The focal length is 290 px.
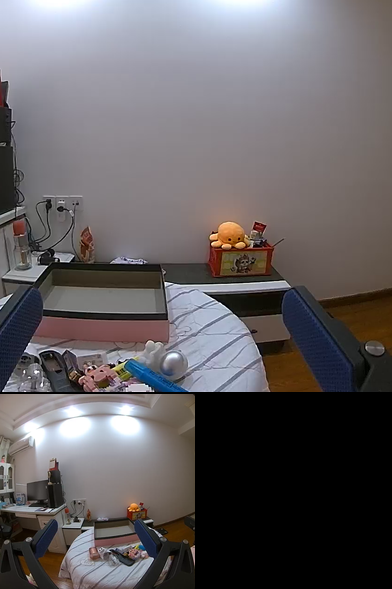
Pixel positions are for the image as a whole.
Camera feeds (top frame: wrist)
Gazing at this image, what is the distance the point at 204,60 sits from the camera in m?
1.53

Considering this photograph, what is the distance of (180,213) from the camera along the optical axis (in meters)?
1.63

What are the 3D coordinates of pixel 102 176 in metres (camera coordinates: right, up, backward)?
(-0.524, 0.115, -1.550)

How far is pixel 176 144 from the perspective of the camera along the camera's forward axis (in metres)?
1.58

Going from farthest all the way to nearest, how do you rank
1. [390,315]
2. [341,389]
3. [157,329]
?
1. [390,315]
2. [157,329]
3. [341,389]

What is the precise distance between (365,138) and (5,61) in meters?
2.41

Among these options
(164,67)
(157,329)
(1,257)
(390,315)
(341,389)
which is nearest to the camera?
(341,389)

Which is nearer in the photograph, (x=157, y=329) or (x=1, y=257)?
(x=157, y=329)

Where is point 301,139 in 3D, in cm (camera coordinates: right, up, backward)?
(65.1, 34.5, -166.4)

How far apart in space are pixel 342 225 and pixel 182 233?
3.579ft

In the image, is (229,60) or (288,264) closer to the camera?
(229,60)

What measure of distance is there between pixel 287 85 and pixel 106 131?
43.52 inches

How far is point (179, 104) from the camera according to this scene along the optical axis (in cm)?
154.9

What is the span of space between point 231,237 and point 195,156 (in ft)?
1.61

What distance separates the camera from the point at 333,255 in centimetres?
179.9

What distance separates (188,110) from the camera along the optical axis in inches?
61.40

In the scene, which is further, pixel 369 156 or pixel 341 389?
pixel 369 156

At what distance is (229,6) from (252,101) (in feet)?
2.09

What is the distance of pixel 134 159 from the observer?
1560 millimetres

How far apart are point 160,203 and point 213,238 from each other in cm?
35.9

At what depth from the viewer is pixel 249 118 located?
1609 millimetres

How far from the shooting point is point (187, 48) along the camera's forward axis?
150.9 centimetres

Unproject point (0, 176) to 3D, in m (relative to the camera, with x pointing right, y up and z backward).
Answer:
(-1.019, 0.114, -1.265)
